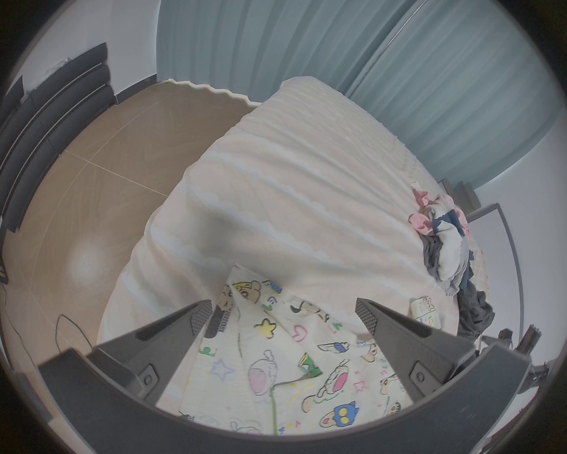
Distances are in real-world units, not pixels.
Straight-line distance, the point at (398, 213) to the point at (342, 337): 13.1 in.
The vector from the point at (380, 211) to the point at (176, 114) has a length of 48.4 in.
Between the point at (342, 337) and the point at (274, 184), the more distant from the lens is the point at (274, 184).
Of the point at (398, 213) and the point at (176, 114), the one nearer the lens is the point at (398, 213).
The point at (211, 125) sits 31.1 in from the camera.
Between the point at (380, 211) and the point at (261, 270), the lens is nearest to the point at (261, 270).
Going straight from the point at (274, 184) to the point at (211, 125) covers 35.7 in.
